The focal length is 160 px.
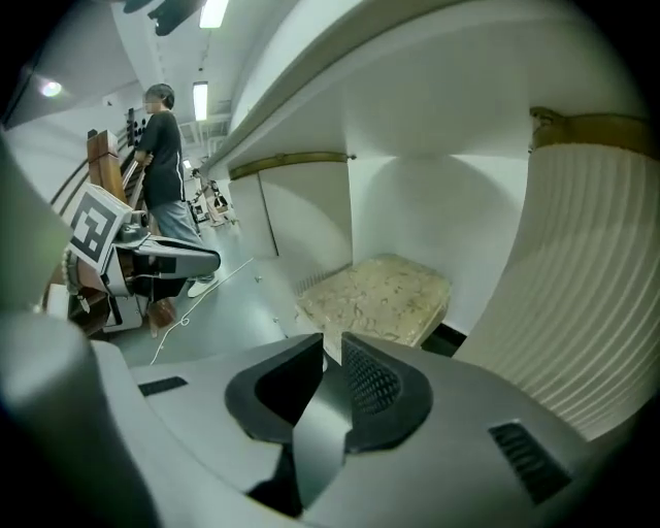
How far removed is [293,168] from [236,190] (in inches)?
6.77

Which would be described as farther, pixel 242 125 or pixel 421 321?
pixel 421 321

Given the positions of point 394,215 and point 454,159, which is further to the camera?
point 394,215

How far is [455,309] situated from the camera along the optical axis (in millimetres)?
534

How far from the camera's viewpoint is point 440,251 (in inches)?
20.16

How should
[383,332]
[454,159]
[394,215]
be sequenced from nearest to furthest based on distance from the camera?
[383,332], [454,159], [394,215]

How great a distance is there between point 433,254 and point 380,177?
1.236ft

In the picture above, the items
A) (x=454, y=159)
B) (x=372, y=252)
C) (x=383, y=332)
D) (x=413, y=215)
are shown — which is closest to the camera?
(x=383, y=332)

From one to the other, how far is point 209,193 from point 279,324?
473.8 cm

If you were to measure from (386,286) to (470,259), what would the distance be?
356 mm

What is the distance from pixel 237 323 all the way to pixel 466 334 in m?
1.207

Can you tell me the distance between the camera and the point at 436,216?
477mm

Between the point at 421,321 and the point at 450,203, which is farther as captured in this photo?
the point at 450,203

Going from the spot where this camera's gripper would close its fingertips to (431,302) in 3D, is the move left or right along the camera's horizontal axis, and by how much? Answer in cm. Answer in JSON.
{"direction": "right", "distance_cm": 22.8}

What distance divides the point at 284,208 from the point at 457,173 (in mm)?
518

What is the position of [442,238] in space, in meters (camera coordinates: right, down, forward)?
(0.401, -0.079, 0.489)

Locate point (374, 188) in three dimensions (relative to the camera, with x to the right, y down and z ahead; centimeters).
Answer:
(19.2, -31.8, 63.6)

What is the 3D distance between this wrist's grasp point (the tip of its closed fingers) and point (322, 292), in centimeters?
26.1

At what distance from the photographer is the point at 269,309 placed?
942 mm

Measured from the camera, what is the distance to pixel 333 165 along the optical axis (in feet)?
1.262

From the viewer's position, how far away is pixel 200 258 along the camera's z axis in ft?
0.514

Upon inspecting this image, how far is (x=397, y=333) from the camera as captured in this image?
253 millimetres

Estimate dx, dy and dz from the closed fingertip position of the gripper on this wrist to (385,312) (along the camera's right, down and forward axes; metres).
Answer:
(0.114, 0.050, 0.186)

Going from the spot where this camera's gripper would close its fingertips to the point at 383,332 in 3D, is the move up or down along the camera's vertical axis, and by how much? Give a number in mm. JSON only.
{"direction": "down", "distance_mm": 75}

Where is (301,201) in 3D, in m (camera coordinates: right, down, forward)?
(-0.073, -0.148, 0.373)

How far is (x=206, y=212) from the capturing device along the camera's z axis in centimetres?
389.6

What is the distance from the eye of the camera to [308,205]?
384 millimetres
